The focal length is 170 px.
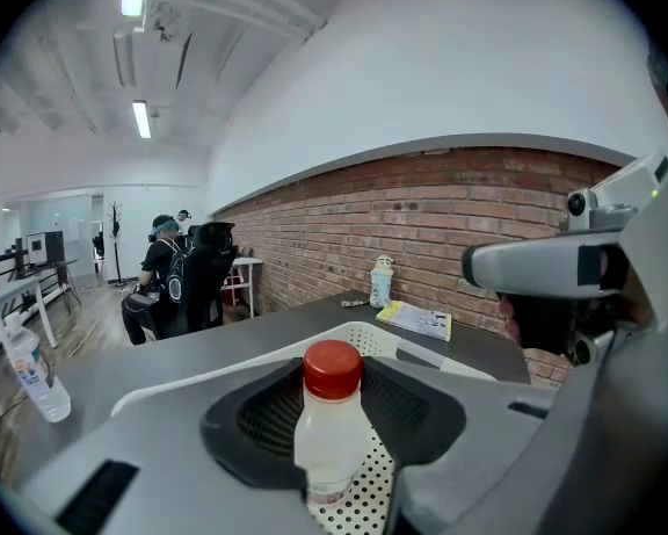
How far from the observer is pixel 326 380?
0.093m

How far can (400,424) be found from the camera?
0.066 m

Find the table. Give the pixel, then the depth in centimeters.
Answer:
[225,347], 40.2 centimeters

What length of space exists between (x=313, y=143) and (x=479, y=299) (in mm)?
1144

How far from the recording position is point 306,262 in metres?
1.248

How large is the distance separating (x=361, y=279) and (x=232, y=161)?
2.438 metres

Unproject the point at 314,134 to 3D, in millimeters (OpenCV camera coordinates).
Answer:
(-108, -792, 896)

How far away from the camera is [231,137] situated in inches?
83.03

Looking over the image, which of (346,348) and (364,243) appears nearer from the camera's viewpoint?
(346,348)

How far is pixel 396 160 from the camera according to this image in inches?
28.93

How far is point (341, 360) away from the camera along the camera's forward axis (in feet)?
0.325

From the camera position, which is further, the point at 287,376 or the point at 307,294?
the point at 307,294

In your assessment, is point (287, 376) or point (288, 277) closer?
point (287, 376)

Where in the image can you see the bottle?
(331,425)

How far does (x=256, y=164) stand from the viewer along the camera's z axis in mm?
1451

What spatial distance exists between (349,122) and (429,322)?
97.1cm

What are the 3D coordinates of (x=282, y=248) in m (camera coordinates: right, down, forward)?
(-0.443, -0.162, 1.468)

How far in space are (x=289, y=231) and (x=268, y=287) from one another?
2.225 ft

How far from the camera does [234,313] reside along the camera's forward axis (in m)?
2.082
